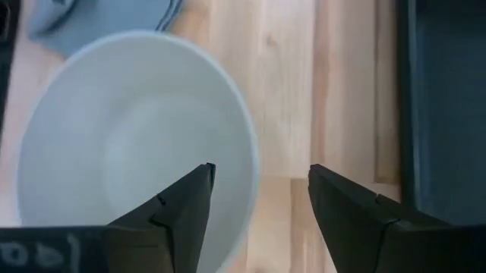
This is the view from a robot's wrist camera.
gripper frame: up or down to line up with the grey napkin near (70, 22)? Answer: Up.
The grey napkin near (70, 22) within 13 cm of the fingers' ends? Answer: No.
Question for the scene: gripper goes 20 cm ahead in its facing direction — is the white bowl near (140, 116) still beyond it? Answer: No.
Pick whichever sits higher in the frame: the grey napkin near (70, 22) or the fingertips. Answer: The grey napkin near (70, 22).
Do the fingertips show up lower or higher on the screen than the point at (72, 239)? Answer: Higher.
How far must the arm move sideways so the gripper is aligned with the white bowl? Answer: Left 10.1 cm.
